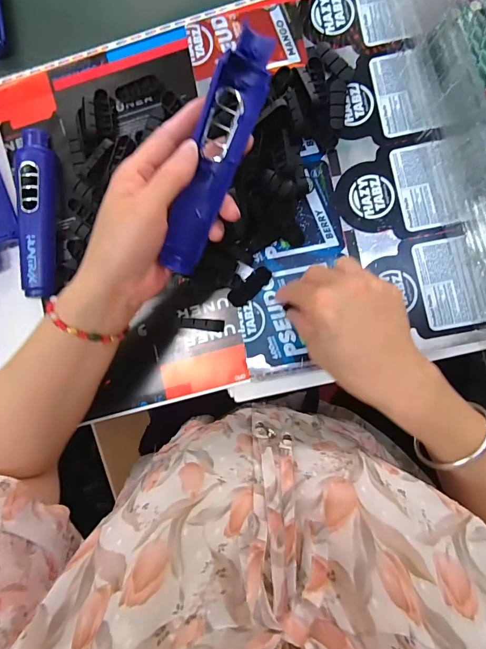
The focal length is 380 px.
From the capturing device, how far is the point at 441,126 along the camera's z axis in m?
0.332

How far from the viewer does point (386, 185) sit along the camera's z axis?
0.355m

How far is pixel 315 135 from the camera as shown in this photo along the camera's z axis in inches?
14.02

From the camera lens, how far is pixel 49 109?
38.5cm

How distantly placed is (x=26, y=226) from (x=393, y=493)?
1.297 feet

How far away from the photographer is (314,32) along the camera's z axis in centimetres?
35.4

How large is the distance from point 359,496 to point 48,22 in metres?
0.577

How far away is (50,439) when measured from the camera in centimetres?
32.9

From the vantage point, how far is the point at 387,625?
19.0 cm

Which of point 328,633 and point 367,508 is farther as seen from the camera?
point 367,508

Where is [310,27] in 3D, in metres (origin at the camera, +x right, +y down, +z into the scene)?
(0.069, -0.305, 0.354)

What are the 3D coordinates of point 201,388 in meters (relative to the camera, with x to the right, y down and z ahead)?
(-0.040, 0.059, 0.378)

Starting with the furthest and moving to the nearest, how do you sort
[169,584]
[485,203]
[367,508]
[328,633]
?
[485,203] → [367,508] → [169,584] → [328,633]

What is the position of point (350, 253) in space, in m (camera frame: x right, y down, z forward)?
(0.106, -0.072, 0.360)

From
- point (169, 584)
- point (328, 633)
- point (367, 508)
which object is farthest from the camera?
point (367, 508)

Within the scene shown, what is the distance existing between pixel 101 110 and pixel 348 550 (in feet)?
1.399

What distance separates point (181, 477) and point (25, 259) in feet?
0.862

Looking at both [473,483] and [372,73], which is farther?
[372,73]

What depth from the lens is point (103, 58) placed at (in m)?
0.374

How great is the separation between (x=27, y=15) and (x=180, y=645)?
593 millimetres

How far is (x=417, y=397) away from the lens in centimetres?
26.2

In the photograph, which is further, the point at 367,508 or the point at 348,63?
the point at 348,63

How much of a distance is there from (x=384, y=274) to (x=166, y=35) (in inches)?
13.06
